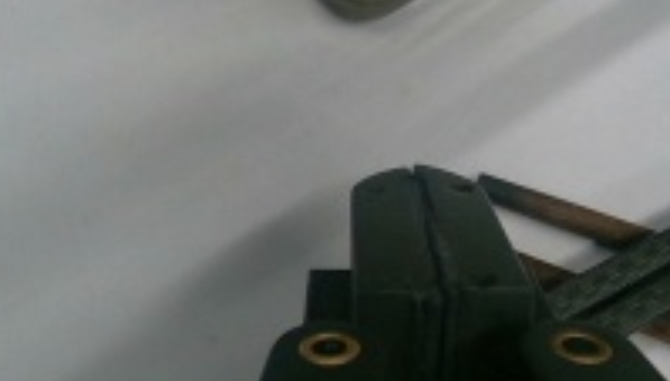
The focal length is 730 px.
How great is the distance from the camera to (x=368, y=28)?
0.14 m

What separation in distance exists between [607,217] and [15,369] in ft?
0.33

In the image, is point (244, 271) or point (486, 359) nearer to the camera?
point (486, 359)

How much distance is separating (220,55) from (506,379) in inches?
3.30

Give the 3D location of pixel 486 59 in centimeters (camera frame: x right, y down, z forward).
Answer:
(2.9, -2.5, 13.8)

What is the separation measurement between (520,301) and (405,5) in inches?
3.19

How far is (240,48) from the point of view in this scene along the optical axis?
13.6 cm

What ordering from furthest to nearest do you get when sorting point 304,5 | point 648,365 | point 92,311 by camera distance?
point 304,5, point 92,311, point 648,365

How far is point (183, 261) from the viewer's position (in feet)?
0.40

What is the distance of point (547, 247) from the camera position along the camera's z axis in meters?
0.12

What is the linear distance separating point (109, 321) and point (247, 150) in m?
0.04

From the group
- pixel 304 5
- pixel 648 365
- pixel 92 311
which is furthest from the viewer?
pixel 304 5

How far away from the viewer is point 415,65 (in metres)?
0.14

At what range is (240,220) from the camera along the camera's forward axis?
12.3 centimetres

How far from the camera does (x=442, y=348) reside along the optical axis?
0.08m

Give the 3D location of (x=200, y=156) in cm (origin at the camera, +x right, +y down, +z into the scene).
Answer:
(-2.3, -0.6, 12.7)

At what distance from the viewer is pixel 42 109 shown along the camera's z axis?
12.9cm

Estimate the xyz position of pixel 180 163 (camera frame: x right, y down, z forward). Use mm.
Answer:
(-27, -5, 127)

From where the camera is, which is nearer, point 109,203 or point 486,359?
point 486,359

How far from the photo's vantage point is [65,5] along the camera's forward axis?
137 mm

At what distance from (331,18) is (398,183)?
52 mm
